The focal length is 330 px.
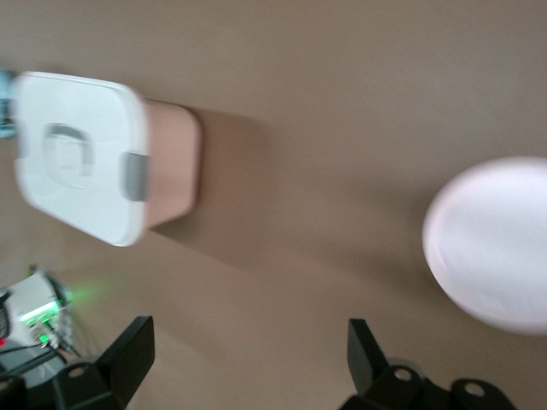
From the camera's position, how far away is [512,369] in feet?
1.280

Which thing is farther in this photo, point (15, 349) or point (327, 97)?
point (15, 349)

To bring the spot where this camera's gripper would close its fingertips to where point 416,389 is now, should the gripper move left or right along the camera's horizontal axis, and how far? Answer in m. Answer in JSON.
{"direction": "right", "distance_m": 0.053}

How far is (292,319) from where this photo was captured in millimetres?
542

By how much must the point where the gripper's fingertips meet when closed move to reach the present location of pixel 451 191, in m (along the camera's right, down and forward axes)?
(0.220, -0.077, 0.227)

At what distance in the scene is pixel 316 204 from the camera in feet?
1.613

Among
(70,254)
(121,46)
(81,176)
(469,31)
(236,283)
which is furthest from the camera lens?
(70,254)

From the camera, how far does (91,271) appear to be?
83.4cm

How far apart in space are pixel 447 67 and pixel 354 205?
201 mm

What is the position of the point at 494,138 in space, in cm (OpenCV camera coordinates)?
(24.6, -7.6, 36.9)

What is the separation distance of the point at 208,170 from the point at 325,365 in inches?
14.85

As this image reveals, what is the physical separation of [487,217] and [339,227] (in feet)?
0.600

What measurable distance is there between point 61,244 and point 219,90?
665 millimetres

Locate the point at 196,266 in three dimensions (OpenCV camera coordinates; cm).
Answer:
(-15.4, 11.7, 63.9)

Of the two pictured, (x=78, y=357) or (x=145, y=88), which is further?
(x=78, y=357)

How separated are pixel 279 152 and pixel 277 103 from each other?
73 millimetres

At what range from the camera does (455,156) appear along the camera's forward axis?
39.1 centimetres

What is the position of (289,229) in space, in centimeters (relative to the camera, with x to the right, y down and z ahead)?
(2.1, 3.6, 52.2)

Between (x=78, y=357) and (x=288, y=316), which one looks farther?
(x=78, y=357)

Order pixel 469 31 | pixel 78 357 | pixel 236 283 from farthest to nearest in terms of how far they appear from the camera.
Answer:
pixel 78 357
pixel 236 283
pixel 469 31

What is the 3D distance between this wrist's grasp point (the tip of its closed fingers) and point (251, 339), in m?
0.469

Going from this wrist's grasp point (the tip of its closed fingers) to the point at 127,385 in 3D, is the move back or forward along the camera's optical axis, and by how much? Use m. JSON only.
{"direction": "back", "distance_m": 0.041}

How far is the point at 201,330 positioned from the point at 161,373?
198mm

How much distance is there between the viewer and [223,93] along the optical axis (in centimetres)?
54.4

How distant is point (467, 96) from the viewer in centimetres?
37.6

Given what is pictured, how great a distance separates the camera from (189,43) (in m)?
0.559

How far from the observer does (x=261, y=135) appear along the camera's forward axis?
1.711ft
